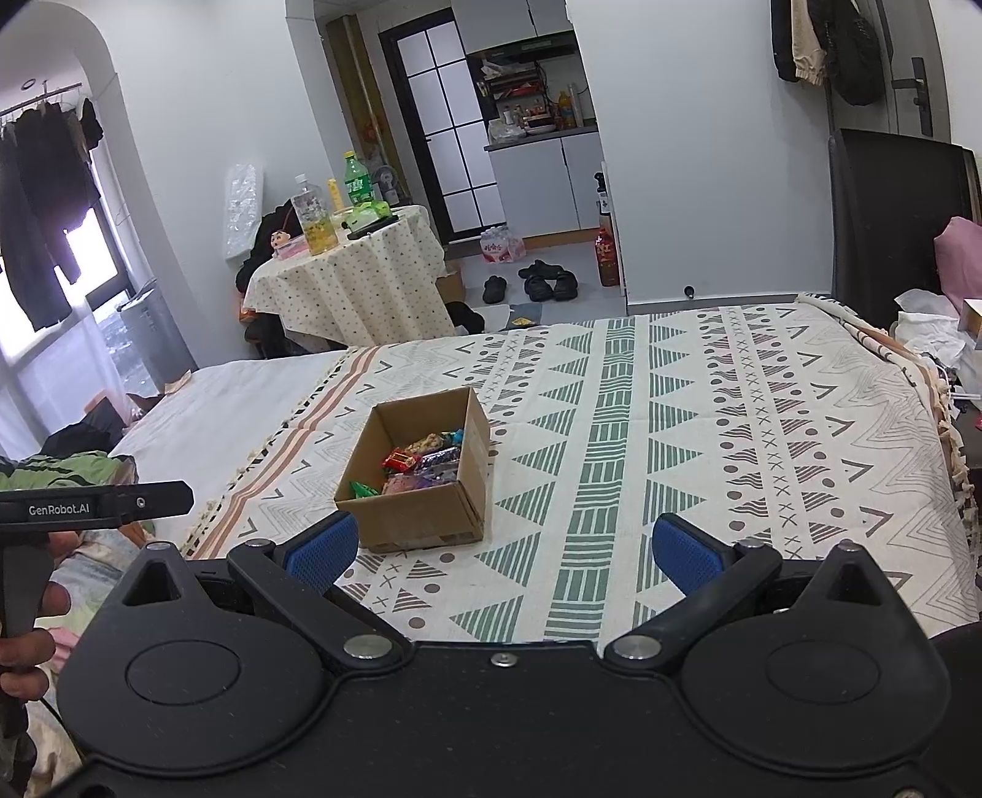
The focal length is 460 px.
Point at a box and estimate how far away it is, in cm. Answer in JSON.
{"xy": [445, 514], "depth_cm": 48.6}
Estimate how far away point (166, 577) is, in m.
0.069
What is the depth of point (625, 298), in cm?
196.6
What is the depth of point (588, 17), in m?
1.193
